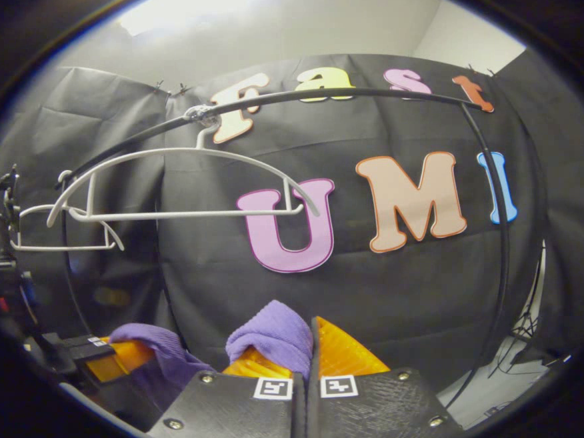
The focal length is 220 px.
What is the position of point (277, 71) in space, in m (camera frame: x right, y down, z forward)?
(-0.080, -0.757, 0.741)

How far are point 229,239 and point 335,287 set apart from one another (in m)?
0.369

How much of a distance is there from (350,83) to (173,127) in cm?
73.1

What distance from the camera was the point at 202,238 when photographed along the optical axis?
65.5 centimetres

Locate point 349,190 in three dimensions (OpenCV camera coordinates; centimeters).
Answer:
(16.4, -9.5, 59.2)

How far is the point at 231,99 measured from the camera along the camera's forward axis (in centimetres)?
72.5

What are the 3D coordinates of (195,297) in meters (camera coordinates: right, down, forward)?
(-0.331, 0.291, 0.618)

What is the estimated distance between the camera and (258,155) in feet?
2.190

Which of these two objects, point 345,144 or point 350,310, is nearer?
point 350,310

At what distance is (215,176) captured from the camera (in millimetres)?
694

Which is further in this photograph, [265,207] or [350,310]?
[265,207]

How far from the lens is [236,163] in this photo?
68.8 centimetres

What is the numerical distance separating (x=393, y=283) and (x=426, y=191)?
1.086 feet

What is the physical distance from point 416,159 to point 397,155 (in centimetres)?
6.5

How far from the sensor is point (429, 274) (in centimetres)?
52.1

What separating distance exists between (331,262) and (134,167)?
71.9 cm

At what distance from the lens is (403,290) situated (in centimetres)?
53.1

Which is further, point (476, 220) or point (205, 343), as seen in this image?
point (205, 343)

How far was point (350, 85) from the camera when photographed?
657 millimetres

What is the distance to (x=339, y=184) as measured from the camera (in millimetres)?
600

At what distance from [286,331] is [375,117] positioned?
750mm
